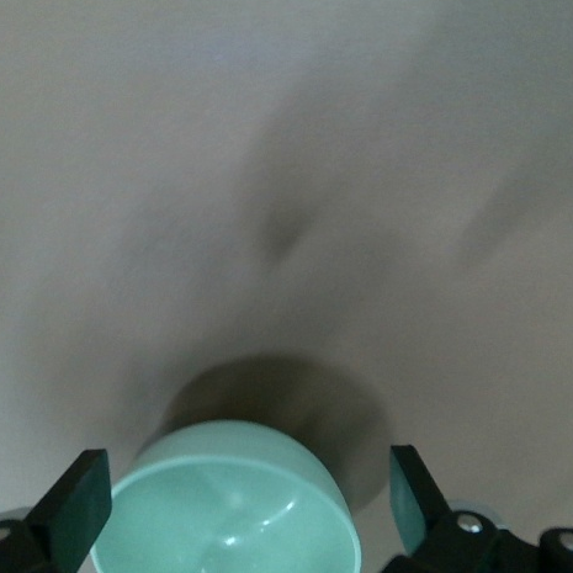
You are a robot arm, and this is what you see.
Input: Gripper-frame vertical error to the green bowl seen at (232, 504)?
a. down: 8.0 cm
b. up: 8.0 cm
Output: a
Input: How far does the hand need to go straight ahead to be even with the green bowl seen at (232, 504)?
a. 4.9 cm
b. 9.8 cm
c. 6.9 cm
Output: b
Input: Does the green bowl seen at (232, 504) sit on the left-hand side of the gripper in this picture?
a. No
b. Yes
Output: b
